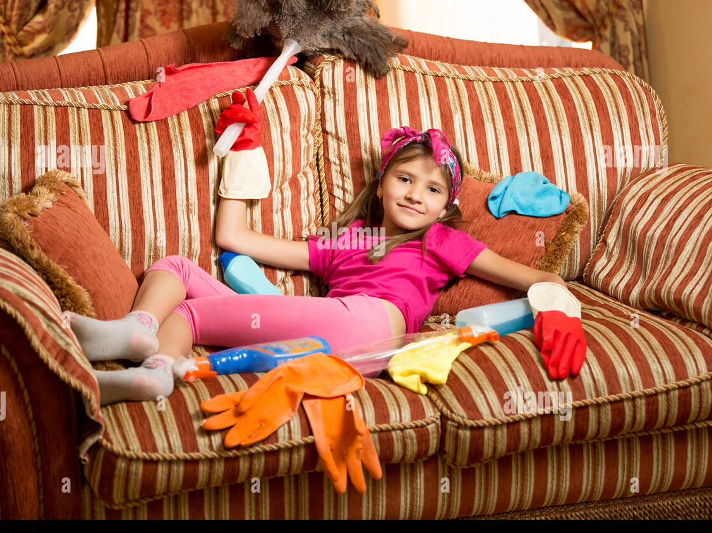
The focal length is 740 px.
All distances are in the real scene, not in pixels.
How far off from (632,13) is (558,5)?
0.28 meters

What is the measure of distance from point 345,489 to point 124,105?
3.53ft

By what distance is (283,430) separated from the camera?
1.26m

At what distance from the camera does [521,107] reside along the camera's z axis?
2.04 meters

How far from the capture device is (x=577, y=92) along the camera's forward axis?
2.09 m

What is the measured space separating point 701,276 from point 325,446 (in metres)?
0.92

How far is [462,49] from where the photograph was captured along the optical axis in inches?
85.8

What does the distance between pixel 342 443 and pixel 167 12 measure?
2.08 metres

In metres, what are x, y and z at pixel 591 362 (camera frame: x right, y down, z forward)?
(0.45, 0.19, 1.43)

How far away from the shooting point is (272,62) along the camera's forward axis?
192 cm

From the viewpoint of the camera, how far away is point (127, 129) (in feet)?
5.76

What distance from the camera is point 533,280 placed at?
5.54 ft

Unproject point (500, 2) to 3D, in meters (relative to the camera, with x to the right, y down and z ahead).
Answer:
(0.59, -1.08, 3.02)

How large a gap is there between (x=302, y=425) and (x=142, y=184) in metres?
0.77

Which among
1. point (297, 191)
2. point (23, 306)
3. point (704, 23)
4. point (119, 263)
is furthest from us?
point (704, 23)

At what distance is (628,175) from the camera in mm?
2039

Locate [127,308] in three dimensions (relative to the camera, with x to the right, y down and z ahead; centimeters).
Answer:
(-48, 9, 153)

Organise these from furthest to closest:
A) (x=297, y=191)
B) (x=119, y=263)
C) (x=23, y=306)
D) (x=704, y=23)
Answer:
(x=704, y=23)
(x=297, y=191)
(x=119, y=263)
(x=23, y=306)

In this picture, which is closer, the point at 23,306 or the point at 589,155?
the point at 23,306

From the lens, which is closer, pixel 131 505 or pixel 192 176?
pixel 131 505

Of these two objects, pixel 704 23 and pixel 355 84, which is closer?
pixel 355 84

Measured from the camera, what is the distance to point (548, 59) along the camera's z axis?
2256mm

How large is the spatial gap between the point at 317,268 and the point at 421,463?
613 mm
